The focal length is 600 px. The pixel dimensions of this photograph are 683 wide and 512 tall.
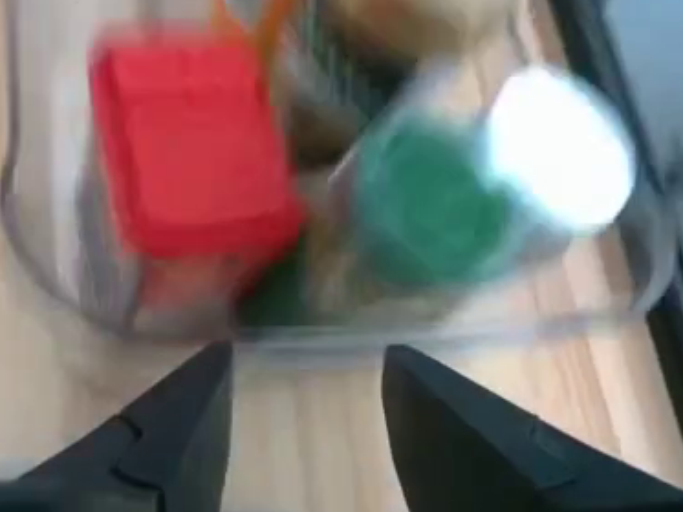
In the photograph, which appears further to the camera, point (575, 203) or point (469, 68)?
point (469, 68)

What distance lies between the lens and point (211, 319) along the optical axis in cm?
21.6

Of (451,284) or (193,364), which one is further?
(451,284)

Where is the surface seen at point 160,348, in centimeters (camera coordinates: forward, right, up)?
(20.9, -6.6, -3.4)

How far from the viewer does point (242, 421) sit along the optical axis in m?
0.212

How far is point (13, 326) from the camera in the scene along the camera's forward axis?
7.52 inches

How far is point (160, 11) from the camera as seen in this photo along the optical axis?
26.6cm

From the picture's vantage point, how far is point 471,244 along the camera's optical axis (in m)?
0.140

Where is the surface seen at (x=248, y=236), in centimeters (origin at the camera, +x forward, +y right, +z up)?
(15.0, -2.4, 0.5)

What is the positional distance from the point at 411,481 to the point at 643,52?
227.1 cm

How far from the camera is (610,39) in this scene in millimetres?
366

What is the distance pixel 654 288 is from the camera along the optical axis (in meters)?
0.312

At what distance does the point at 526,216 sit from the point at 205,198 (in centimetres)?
7.7

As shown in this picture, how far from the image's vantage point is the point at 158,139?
0.145 metres

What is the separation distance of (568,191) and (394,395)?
8.0cm

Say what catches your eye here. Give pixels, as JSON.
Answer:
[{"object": "clear plastic bin", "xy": [52, 242]}]

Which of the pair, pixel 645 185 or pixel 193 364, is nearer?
pixel 193 364

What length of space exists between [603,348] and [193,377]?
255 millimetres
